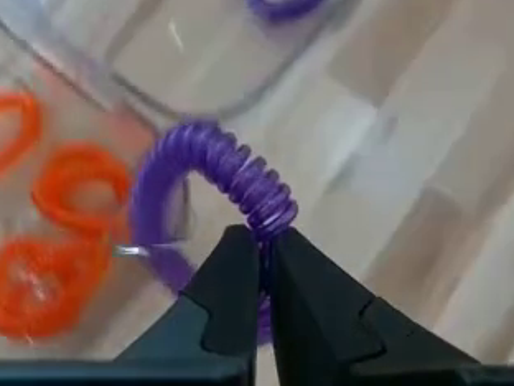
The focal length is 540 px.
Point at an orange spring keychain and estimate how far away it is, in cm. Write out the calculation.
Location: (43, 274)
Endpoints: (40, 336), (45, 241)
Apparent span = √((45 − 40)² + (336 − 241)²) = 95 px
Actual span ≈ 4.8 cm
Depth = focal length × actual span ÷ apparent span = 540 × 4.8 ÷ 95 = 27.3 cm
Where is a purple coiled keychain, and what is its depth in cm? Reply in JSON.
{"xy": [196, 149], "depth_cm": 12.0}
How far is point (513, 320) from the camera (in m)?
0.292
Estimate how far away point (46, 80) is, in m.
0.302
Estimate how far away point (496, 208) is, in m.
0.301
